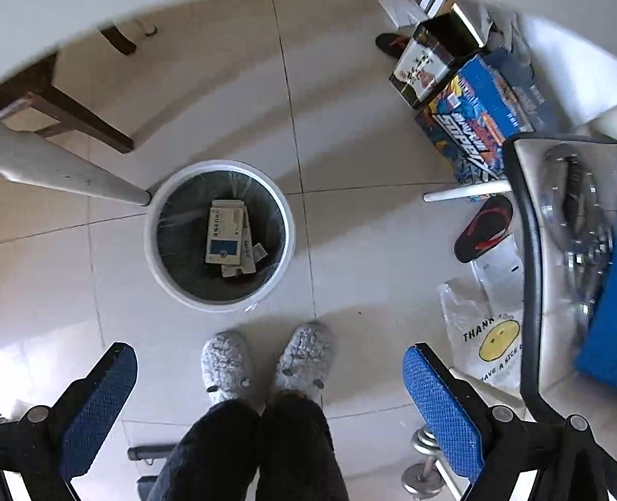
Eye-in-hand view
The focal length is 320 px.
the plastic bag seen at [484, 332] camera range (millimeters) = 703
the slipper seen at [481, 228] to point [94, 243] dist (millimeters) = 1082
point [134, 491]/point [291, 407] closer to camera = point [291, 407]
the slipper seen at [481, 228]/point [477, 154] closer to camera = point [477, 154]
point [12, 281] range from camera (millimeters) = 710
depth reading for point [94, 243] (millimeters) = 740
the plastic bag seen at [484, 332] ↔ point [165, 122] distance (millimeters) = 1007
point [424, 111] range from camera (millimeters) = 738
